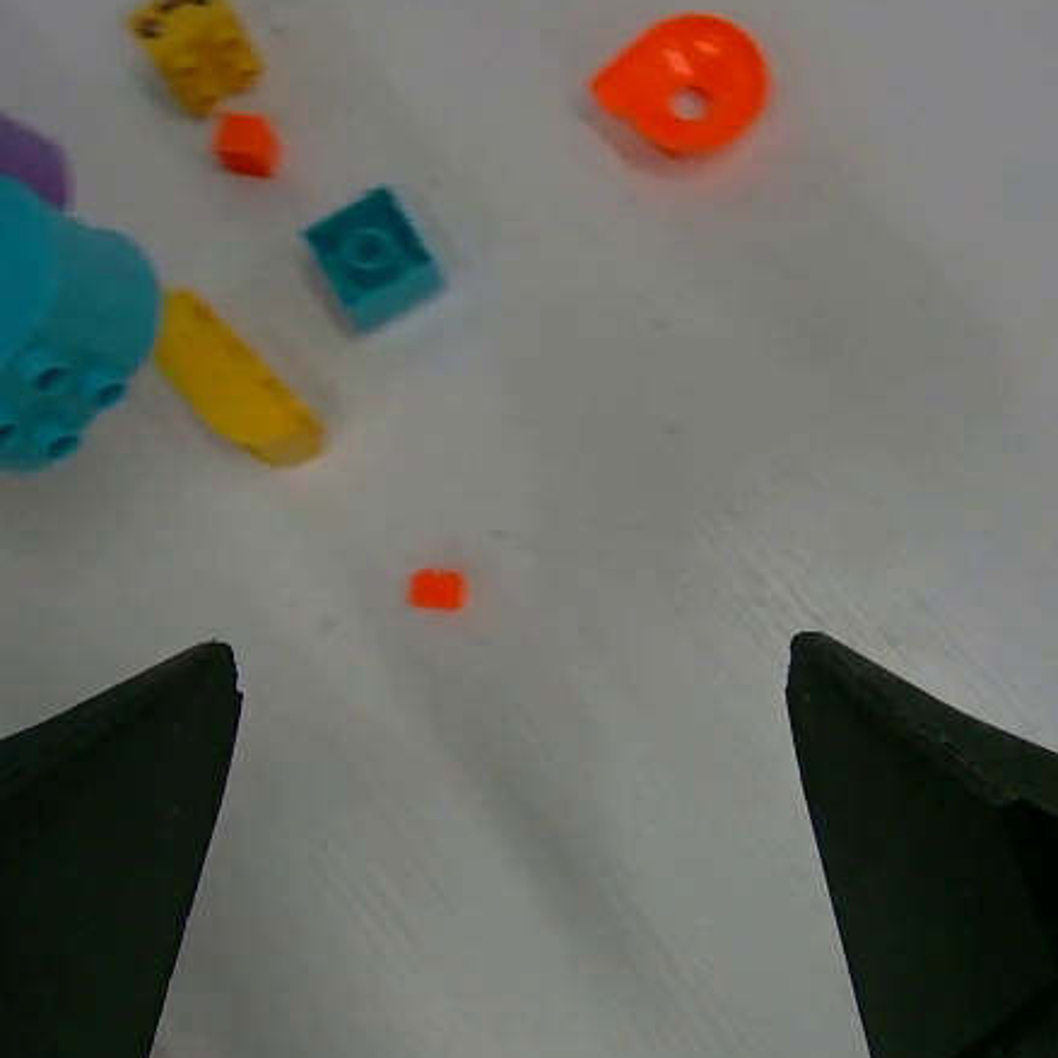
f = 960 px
On a crowded shelf, which would be harder to squeeze into a gap, the teal lego at (x=6, y=319) or the tiny orange block at (x=247, y=145)?
the teal lego

If this photo were rotated 180 degrees, which side of the teal lego at (x=6, y=319) would the tiny orange block at (x=247, y=145) be on: left or right?
left

If a tool must reach the teal lego at (x=6, y=319) from the side not facing the tiny orange block at (x=247, y=145), is that left or right, from the camera's view?
left

Suppose you skip the teal lego at (x=6, y=319) except when it is nearer the camera than the tiny orange block at (x=247, y=145). Do you skip the teal lego at (x=6, y=319)?
no

If I'm setting the teal lego at (x=6, y=319) down, will it need less room than the tiny orange block at (x=247, y=145)?
no

If the photo is trimmed a little at a time from the bottom, which of the tiny orange block at (x=247, y=145) or the teal lego at (x=6, y=319) gets cut off first?
the teal lego

